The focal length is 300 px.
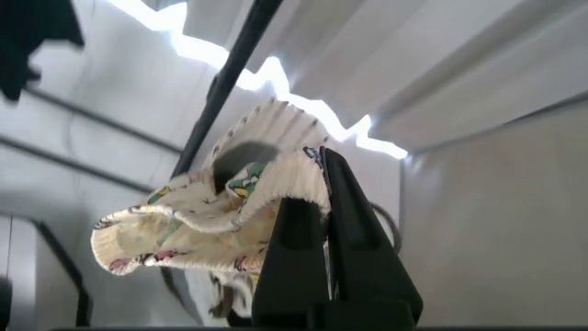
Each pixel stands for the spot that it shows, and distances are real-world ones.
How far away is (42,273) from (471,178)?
1180 mm

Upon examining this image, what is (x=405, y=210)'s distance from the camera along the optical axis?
4.015 feet

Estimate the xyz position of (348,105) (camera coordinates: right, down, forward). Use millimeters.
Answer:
(204, -218, 1082)

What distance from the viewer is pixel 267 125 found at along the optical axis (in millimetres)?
615

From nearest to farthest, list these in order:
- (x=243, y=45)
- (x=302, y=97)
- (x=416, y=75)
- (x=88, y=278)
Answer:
(x=243, y=45), (x=88, y=278), (x=416, y=75), (x=302, y=97)

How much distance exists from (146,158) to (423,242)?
98.5cm

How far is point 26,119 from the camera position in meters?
0.71

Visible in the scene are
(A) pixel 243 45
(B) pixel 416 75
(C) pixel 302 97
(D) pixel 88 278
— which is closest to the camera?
(A) pixel 243 45

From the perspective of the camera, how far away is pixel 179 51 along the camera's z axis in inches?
37.26

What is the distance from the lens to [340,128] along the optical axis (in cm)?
117.8

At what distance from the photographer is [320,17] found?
2.673 ft

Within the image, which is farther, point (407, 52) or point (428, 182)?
point (428, 182)

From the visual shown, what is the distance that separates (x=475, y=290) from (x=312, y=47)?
35.05 inches

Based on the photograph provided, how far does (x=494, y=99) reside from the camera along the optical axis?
90.5cm

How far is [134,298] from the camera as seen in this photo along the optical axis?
28.29 inches

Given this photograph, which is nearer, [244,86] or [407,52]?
[407,52]

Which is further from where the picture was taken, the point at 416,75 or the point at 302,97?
the point at 302,97

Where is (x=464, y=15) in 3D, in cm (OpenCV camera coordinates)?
(40.9, -35.6, 70.0)

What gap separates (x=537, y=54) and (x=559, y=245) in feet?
1.63

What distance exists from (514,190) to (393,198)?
0.43 m

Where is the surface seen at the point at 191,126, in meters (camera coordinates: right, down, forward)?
(-0.308, -0.119, 0.913)

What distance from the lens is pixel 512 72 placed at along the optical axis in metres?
0.81

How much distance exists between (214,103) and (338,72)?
609 mm
